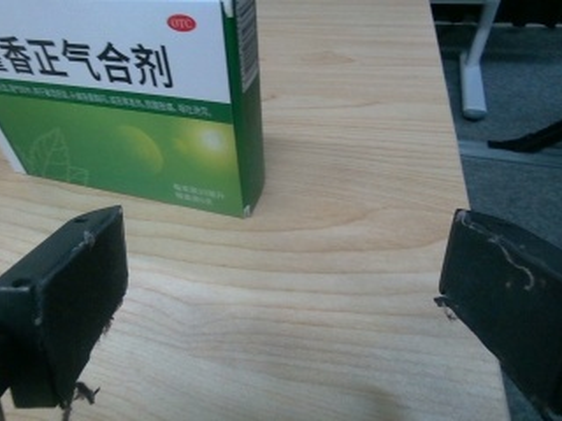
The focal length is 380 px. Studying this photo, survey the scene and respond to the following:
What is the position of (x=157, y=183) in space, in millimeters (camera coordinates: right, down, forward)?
(-57, -13, 171)

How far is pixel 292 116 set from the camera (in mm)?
235

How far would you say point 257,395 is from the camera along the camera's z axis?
11.8 centimetres

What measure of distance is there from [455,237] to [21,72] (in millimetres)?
171

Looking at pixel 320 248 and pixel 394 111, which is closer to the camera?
pixel 320 248

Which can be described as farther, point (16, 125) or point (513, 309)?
point (16, 125)

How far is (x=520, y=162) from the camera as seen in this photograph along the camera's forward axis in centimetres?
107.6

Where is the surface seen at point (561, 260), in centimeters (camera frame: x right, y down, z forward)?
(5.0, 0.9, 7.3)

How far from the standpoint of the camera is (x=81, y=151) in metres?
0.171

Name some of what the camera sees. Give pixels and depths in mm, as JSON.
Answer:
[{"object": "medicine box", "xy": [111, 97], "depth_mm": 145}]

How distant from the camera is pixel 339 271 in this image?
0.152 m

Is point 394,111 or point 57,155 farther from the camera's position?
point 394,111

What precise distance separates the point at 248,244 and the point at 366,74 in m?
0.172

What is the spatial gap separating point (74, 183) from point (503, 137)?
1.227 meters

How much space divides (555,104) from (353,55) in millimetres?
1268

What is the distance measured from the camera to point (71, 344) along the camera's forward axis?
0.068 m

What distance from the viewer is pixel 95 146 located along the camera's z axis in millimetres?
166

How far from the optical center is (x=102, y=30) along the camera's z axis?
12.6cm
